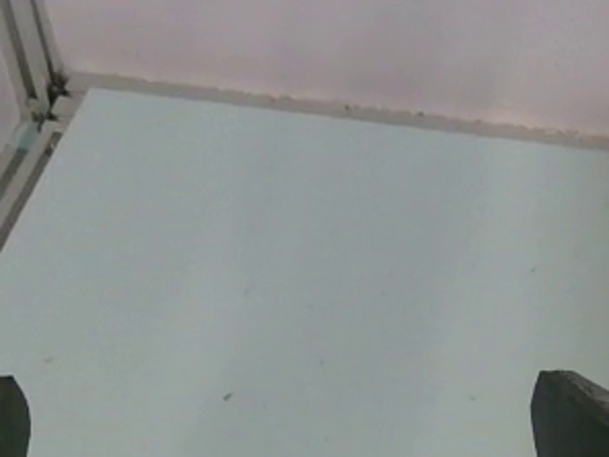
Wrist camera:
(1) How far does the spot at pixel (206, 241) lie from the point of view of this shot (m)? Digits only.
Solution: 0.575
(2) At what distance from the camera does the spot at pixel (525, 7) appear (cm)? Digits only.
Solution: 59.4
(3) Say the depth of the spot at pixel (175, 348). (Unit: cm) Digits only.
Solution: 51.7
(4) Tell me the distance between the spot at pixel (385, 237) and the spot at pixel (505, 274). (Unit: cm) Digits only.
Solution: 7.9
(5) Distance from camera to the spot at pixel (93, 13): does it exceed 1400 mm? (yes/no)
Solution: No.
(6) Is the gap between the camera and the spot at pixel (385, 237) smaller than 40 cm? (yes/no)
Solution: No.
